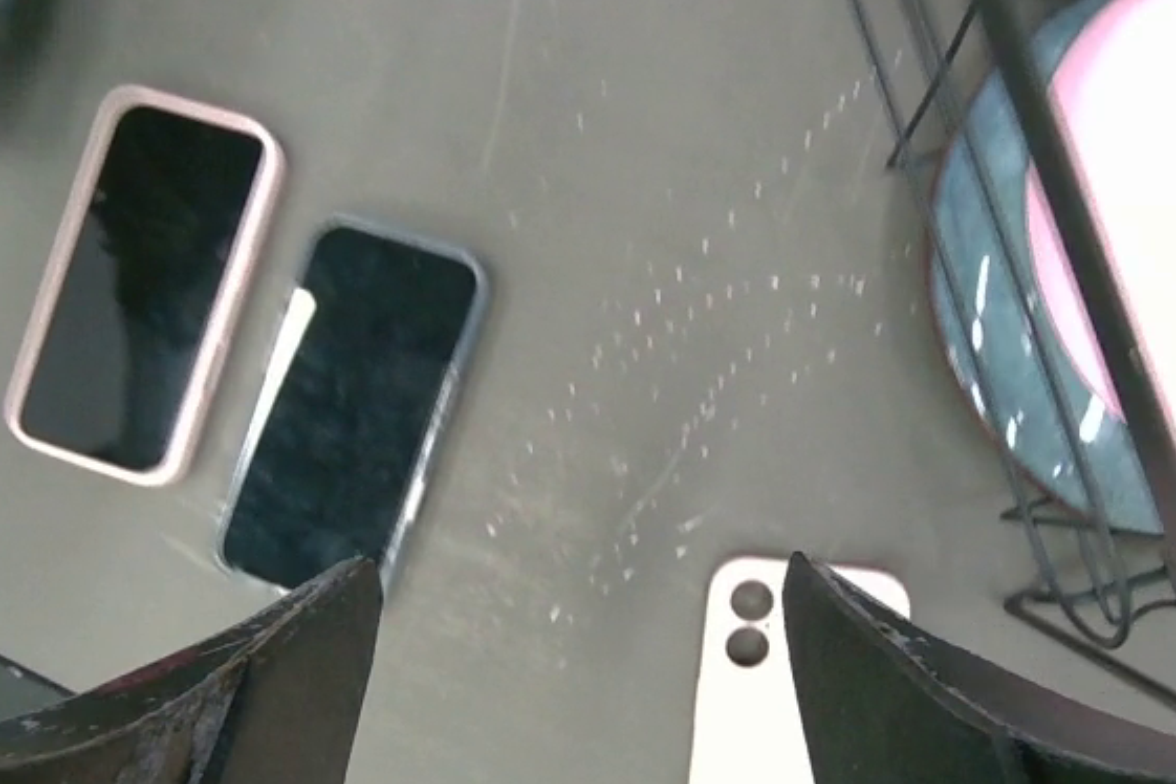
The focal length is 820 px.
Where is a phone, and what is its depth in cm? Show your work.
Location: (175, 185)
Opposite edges: (83, 468), (203, 105)
Apparent size = sqrt((203 - 83)**2 + (468 - 105)**2) = 382 px
True size ~ 15.5 cm
Distance from the camera = focal length * true size / apparent size = 820 * 15.5 / 382 = 33.3 cm
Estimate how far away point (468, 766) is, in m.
0.33
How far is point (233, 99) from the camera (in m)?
0.34
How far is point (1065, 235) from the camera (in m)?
0.17
